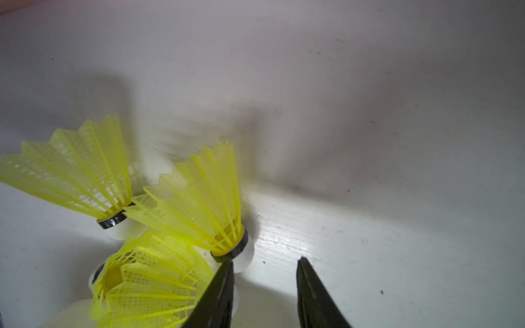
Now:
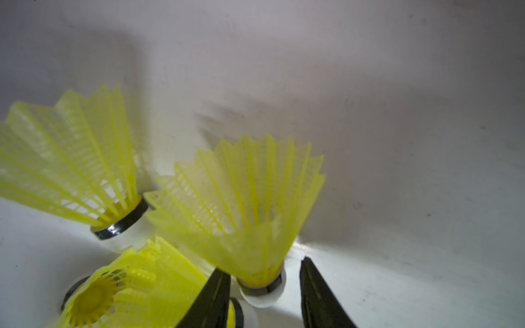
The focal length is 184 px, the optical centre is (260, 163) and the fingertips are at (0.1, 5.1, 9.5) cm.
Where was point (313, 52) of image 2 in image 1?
[249, 80]
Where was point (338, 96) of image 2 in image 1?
[270, 109]
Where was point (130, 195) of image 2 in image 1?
[125, 195]
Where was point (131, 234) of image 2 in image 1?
[129, 222]
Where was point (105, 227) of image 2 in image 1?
[108, 217]
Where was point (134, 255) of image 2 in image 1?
[137, 240]
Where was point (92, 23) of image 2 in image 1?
[93, 71]
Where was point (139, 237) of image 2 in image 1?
[134, 225]
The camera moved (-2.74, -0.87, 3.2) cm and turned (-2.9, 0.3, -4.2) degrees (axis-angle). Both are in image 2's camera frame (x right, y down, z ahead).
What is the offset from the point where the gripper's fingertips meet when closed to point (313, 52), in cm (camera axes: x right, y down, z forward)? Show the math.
Same point in image 1: (249, 80)
Lens distortion: small
Without the rotation = (249, 80) rotated by (2.9, -0.3, 4.2) degrees = (254, 68)
Shift in x = 254 - 313 = -59 px
Pixels from centre = 254 - 260 = -6 px
Depth = (focal length · move right - pixels from centre · move ahead) / shift = (184 · (-2.74) - (-6) · 3.2) / (-59) = (-504.16 - (-19.2)) / (-59) = -484.96 / (-59) = 8.2 cm
Right of the camera ≈ 2.3 cm
Down from the camera ≈ -4.6 cm
Offset = (right, down, depth) - fingertips = (2.3, -4.6, 8.2) - (0.1, 5.1, 9.5) = (2.2, -9.7, -1.3) cm
Between the fingers? no
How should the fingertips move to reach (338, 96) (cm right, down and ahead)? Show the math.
Same point in image 1: (270, 109)
Lens distortion: small
Without the rotation = (270, 109) rotated by (2.9, -0.3, 4.2) degrees = (274, 100)
Shift in x = 274 - 338 = -64 px
Pixels from centre = 274 - 260 = 14 px
Depth = (focal length · move right - pixels from centre · move ahead) / shift = (184 · (-2.74) - 14 · 3.2) / (-64) = (-504.16 - 44.8) / (-64) = -548.96 / (-64) = 8.6 cm
Right of the camera ≈ 3.6 cm
Down from the camera ≈ -2.9 cm
Offset = (right, down, depth) - fingertips = (3.6, -2.9, 8.6) - (0.1, 5.1, 9.5) = (3.5, -8.0, -0.9) cm
Between the fingers? no
